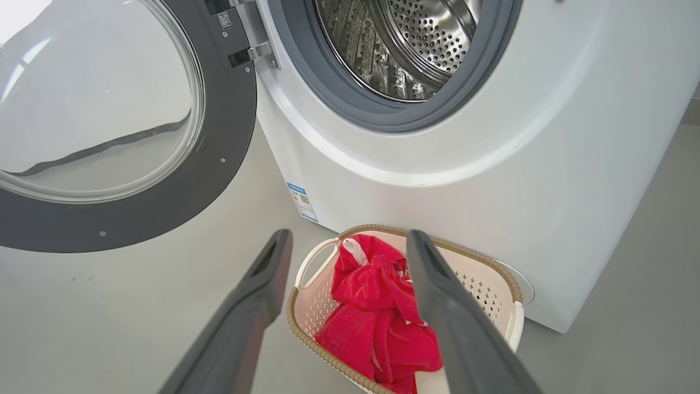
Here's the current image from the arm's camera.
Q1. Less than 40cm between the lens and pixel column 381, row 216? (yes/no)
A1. No.

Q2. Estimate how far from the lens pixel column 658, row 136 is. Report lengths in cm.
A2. 21.7cm.

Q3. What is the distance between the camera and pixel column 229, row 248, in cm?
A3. 74.3cm.

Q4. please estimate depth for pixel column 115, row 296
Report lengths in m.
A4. 0.688m.

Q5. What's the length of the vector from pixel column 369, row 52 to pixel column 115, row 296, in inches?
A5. 32.9in.

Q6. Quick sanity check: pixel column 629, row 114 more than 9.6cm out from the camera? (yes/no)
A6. Yes.

